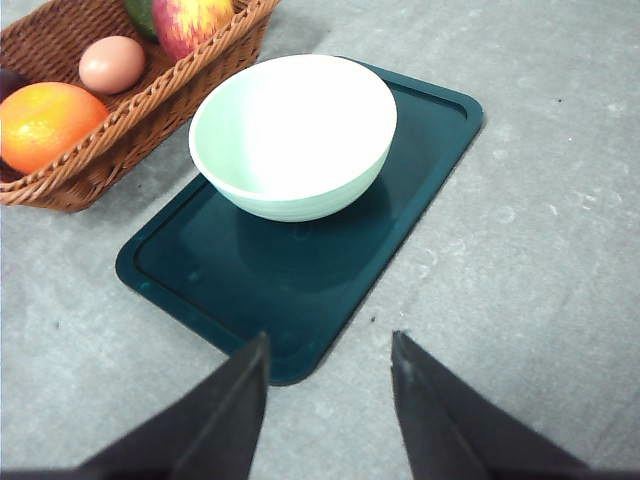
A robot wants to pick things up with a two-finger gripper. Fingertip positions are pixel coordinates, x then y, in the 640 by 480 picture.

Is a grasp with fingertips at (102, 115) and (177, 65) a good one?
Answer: No

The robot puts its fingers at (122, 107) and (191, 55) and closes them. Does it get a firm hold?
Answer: No

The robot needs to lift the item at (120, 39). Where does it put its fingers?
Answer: [[84, 103], [156, 53]]

